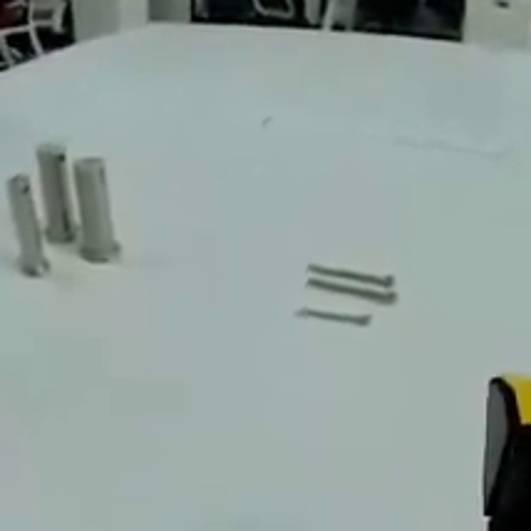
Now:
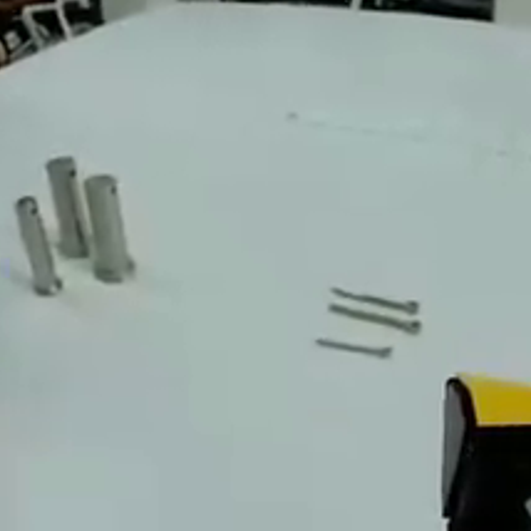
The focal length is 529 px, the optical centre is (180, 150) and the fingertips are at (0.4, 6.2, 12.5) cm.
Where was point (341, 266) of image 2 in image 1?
[317, 246]
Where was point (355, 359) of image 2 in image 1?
[335, 327]
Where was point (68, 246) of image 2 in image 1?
[54, 233]
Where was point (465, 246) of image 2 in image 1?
[437, 230]
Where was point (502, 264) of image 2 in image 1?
[473, 245]
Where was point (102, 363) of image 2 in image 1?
[91, 334]
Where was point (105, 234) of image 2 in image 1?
[93, 217]
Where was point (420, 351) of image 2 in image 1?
[399, 321]
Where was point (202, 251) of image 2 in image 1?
[184, 236]
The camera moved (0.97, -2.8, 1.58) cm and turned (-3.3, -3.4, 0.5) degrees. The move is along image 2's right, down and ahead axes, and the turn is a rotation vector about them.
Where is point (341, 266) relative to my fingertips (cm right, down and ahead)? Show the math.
In image 1: (317, 246)
Lens distortion: small
With the camera's turn undone = (317, 246) rotated by (3.3, 3.4, -0.5) degrees = (350, 215)
Shift in y = 215 - 266 = -51 px
Pixels from centre = 215 - 150 = 65 px
Depth = (focal length * move down - pixels from centre * move ahead) / shift = (529 * (-2.8) - 65 * 1.58) / (-51) = (-1481.2 - 102.7) / (-51) = -1583.9 / (-51) = 31.1 cm
Right of the camera ≈ 9.9 cm
Down from the camera ≈ 7.2 cm
Offset = (right, down, depth) - fingertips = (9.9, 7.2, 31.1) - (0.4, 6.2, 12.5) = (9.5, 1.0, 18.6) cm
Would closing now pinch that exact spot? no
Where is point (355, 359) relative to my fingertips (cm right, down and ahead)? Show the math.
In image 1: (335, 327)
Lens distortion: too large to triangulate
Depth by eye ≈ 24.0 cm
Right of the camera ≈ 8.8 cm
Down from the camera ≈ 10.5 cm
Offset = (right, down, depth) - fingertips = (8.8, 10.5, 24.0) - (0.4, 6.2, 12.5) = (8.4, 4.3, 11.5) cm
Would closing now pinch that exact spot? no
